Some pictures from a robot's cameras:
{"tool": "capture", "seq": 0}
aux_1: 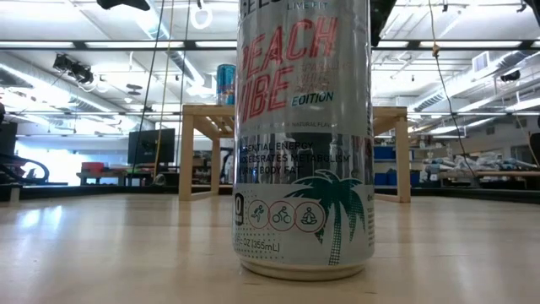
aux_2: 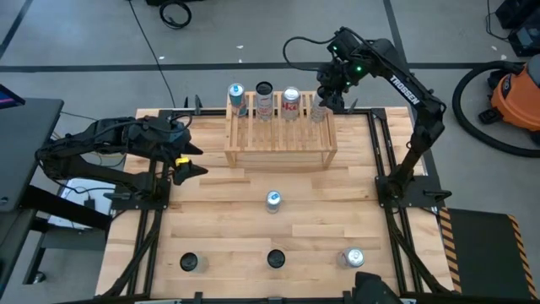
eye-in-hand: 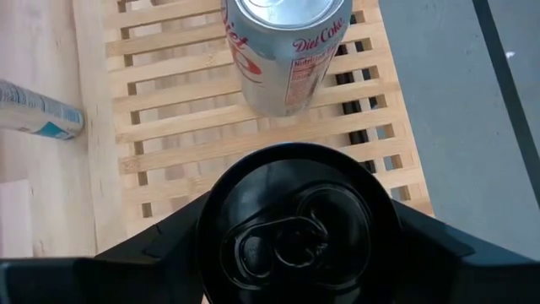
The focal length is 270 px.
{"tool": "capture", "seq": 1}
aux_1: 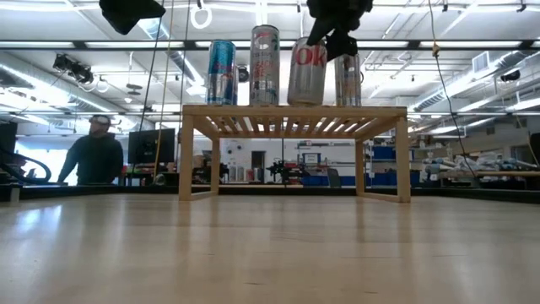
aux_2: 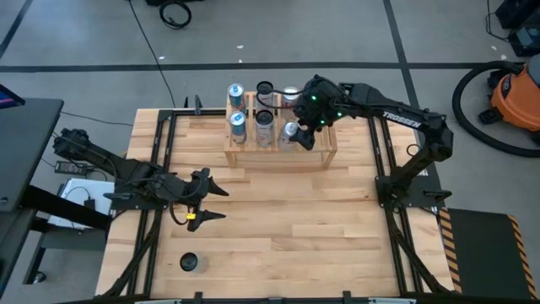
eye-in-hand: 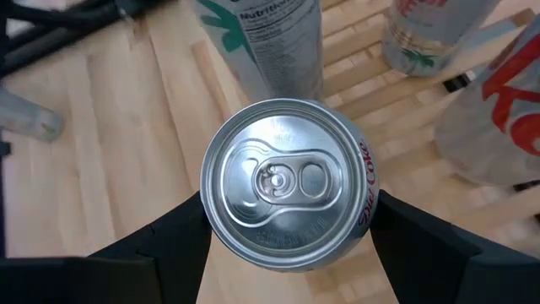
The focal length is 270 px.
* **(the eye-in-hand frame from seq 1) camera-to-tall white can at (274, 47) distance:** 12 cm
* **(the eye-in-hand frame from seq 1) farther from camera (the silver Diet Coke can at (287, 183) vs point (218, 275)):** Point (218, 275)
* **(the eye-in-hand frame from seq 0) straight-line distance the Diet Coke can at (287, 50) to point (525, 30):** 181 cm
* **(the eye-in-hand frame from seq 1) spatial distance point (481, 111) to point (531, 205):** 10 cm
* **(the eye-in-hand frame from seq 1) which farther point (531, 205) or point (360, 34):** Point (360, 34)
